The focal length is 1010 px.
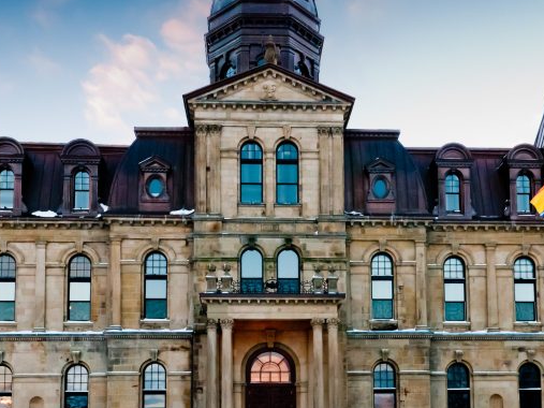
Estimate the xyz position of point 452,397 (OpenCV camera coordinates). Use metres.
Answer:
(7.93, 8.52, 44.92)

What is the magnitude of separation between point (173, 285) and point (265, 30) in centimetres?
1511

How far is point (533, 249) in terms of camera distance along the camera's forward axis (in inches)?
1820

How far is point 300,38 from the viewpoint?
52.5 m

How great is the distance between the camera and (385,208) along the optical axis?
4508 cm

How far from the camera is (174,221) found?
4406 centimetres

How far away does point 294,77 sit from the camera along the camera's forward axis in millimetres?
44115

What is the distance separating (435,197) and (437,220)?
176 cm

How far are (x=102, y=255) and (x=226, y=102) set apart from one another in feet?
28.5

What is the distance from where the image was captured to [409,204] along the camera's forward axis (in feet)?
149

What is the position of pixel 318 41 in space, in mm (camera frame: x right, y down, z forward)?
(2437, -8587, 53489)

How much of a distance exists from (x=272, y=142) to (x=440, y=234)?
8.80 metres

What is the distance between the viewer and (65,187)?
45.3 m

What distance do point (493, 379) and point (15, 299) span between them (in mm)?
21254

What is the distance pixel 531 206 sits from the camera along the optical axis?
154 ft

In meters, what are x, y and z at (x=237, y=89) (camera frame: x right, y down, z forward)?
(-1.50, -5.00, 44.31)

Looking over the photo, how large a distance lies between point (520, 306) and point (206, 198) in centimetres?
1505

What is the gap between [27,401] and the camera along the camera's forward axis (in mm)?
43394
